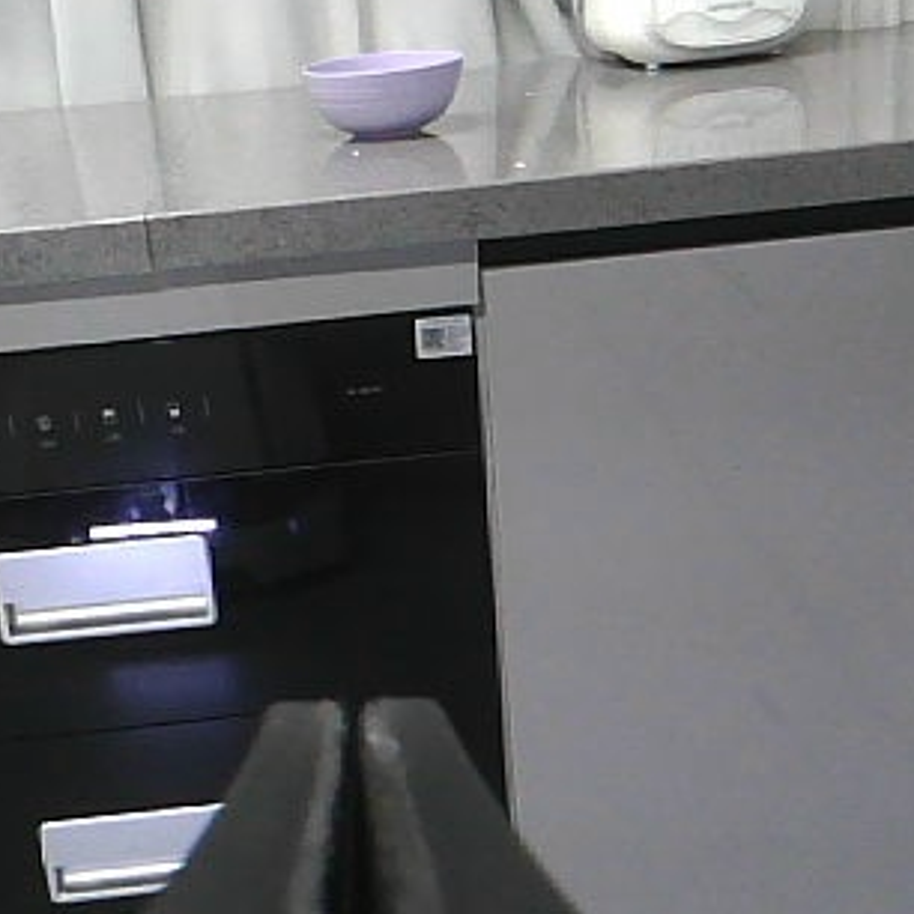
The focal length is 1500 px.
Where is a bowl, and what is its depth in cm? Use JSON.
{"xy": [374, 97], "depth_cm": 119.1}
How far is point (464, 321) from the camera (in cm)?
107.5
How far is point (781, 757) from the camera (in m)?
1.21
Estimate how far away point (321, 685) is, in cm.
117.9
